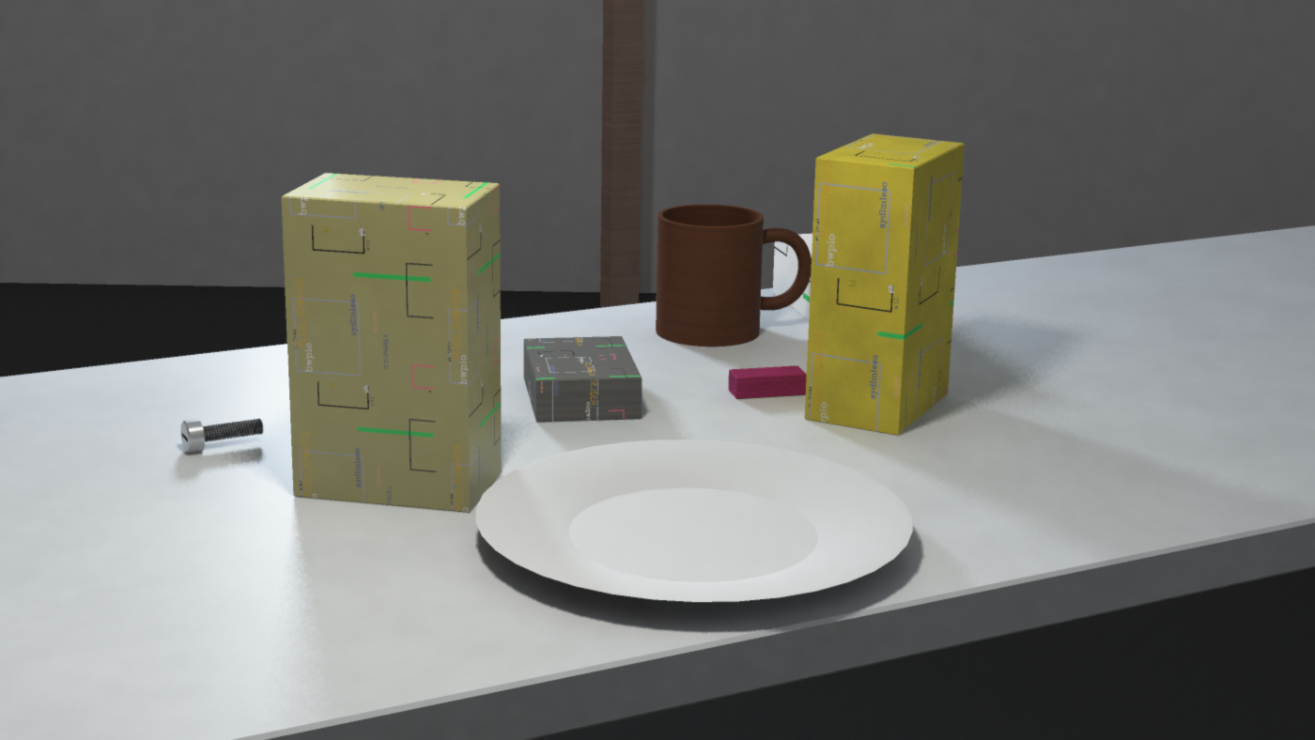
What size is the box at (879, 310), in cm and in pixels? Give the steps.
True size ~ 18.2 cm
Endpoints: (871, 430), (891, 135)
Apparent size = sqrt((891 - 871)**2 + (430 - 135)**2) = 296 px
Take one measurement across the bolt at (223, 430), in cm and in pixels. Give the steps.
True size ~ 4.8 cm
Endpoints: (181, 437), (262, 425)
Apparent size = sqrt((262 - 181)**2 + (437 - 425)**2) = 82 px
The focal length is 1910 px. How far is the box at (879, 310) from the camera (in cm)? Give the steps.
Distance = focal length * true size / apparent size = 1910 * 18.2 / 296 = 117.4 cm
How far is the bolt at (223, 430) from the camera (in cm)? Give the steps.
Distance = focal length * true size / apparent size = 1910 * 4.8 / 82 = 111.8 cm
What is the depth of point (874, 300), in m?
1.138
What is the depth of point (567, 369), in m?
1.179
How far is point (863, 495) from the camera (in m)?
1.021
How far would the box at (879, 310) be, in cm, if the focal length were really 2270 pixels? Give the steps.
Distance = focal length * true size / apparent size = 2270 * 18.2 / 296 = 139.6 cm
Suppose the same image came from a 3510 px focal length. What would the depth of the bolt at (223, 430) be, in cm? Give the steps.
Distance = focal length * true size / apparent size = 3510 * 4.8 / 82 = 205.5 cm
